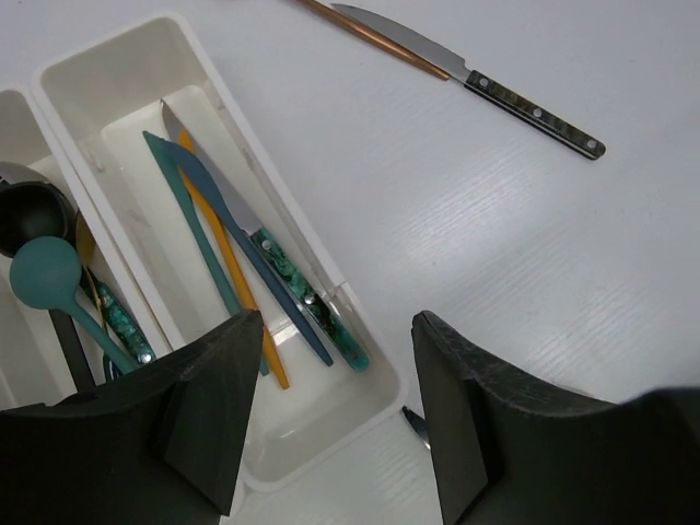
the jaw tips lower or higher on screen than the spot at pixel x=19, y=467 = higher
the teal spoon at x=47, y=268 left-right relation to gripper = left
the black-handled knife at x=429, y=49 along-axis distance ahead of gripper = 253 mm
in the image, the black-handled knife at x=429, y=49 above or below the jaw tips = above
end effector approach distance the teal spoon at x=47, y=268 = 73 mm
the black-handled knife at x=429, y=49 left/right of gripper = right
